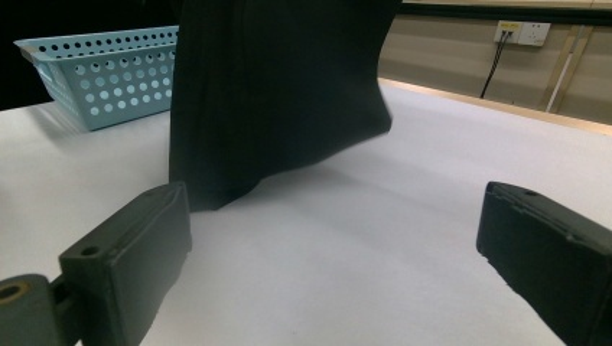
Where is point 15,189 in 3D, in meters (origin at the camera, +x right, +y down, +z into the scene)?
(-0.255, 0.015, 0.273)

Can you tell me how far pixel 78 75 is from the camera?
0.333m

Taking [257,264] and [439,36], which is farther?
[439,36]

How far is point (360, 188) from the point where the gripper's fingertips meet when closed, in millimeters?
158

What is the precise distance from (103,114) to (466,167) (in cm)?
40.0

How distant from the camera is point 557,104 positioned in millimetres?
1241

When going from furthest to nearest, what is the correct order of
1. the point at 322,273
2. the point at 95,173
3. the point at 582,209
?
the point at 95,173, the point at 582,209, the point at 322,273

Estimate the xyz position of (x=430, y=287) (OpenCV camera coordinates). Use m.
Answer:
(0.073, 0.067, 0.181)

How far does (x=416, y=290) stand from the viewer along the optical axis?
7.07 inches

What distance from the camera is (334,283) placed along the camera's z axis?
0.185 meters

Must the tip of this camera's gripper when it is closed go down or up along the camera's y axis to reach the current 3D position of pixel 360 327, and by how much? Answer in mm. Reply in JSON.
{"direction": "down", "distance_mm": 74}

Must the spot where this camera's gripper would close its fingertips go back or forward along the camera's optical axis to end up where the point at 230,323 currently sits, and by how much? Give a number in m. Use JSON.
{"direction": "forward", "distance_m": 0.053}

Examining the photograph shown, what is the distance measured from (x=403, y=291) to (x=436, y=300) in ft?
0.059

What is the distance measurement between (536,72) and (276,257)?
1469 mm

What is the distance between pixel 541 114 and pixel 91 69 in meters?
0.582

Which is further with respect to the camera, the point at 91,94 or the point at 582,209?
the point at 91,94

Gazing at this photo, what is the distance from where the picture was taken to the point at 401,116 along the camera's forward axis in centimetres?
39.6

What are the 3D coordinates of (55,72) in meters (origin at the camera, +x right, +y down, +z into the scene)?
(-0.278, -0.111, 0.346)

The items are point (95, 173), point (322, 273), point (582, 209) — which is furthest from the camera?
point (95, 173)

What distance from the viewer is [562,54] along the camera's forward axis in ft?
3.819

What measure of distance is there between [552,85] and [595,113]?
0.179 m

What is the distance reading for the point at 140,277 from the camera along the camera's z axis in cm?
6.6

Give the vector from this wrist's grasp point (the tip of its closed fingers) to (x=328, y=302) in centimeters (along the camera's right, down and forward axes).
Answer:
(0.4, 6.6, 6.3)

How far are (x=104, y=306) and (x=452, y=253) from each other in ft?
0.653

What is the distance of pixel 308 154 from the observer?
257 millimetres

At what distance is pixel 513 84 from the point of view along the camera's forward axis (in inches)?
51.33

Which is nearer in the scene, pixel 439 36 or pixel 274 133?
pixel 274 133
